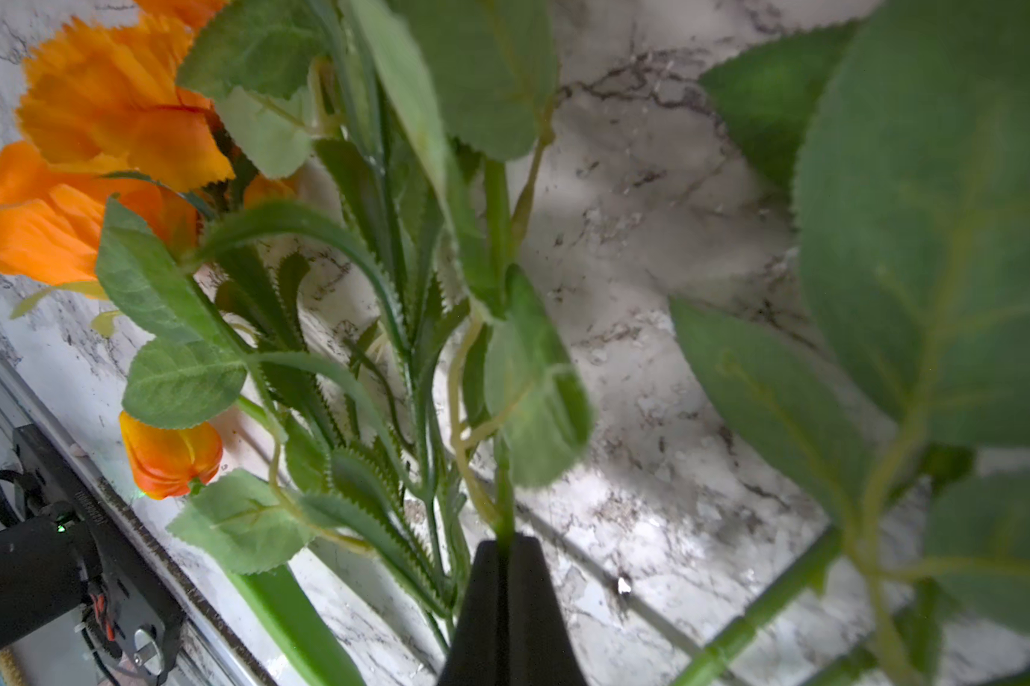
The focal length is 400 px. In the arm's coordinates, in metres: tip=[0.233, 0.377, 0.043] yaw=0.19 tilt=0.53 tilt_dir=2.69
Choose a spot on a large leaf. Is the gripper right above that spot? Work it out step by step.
Large leaf: pixel (933, 186)
Where the gripper would land: (549, 489)
Gap right in the image ≈ 0.061 m
Gap up in the image ≈ 0.074 m
Image right, in the arm's axes = (cos(yaw), sin(yaw)) = (cos(0.19), sin(0.19)) = (0.982, 0.189)
Image up, in the arm's axes = (-sin(yaw), cos(yaw)) = (-0.189, 0.982)
Move = gap right × image right + gap up × image up = 0.061 × (0.982, 0.189) + 0.074 × (-0.189, 0.982) = (0.046, 0.084) m
Goal = tip + move = (0.233, 0.377) + (0.046, 0.084) = (0.279, 0.461) m
Distance to move = √(0.046² + 0.084²) = 0.096 m
Lined up (within 0.02 m)? 0.096 ≥ 0.02, so no
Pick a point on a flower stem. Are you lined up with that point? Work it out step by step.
Flower stem: pixel (801, 575)
Where the gripper would land: (549, 489)
Gap right in the image ≈ 0.060 m
Gap up in the image ≈ 0.007 m (measured in the arm's xy plane; from this camera angle, the point appears below the landing spot)
Image right, in the arm's axes = (cos(yaw), sin(yaw)) = (cos(0.19), sin(0.19)) = (0.982, 0.189)
Image up, in the arm's axes = (-sin(yaw), cos(yaw)) = (-0.189, 0.982)
Move = gap right × image right + gap up × image up = 0.060 × (0.982, 0.189) + 0.007 × (-0.189, 0.982) = (0.058, 0.018) m
Goal = tip + move = (0.233, 0.377) + (0.058, 0.018) = (0.291, 0.395) m
Distance to move = √(0.058² + 0.018²) = 0.061 m
Lined up (within 0.02 m)? 0.061 ≥ 0.02, so no
